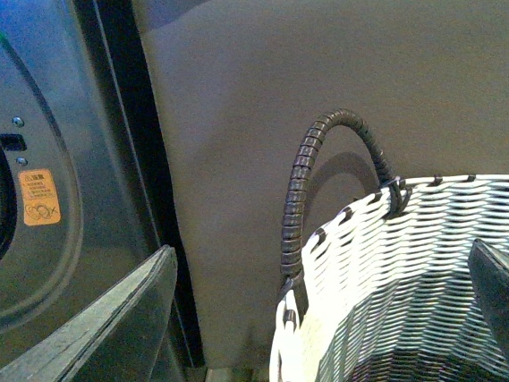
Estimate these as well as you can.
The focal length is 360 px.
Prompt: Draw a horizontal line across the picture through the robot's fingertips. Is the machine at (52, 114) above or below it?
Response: Above.

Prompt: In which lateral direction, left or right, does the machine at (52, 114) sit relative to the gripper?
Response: Left.

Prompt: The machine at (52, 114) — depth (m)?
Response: 0.28 m.

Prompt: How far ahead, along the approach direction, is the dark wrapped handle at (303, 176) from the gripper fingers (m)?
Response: 0.09 m.

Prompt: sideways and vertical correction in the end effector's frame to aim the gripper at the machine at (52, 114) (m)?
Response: Left 0.19 m and down 0.03 m.

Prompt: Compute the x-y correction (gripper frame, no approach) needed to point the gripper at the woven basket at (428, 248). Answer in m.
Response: Right 0.13 m and down 0.17 m.

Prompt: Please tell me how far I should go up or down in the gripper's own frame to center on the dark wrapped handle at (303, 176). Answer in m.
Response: Down 0.03 m.

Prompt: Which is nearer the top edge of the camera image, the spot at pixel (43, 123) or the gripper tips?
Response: The spot at pixel (43, 123).

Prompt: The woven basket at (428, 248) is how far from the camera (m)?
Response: 0.34 m.

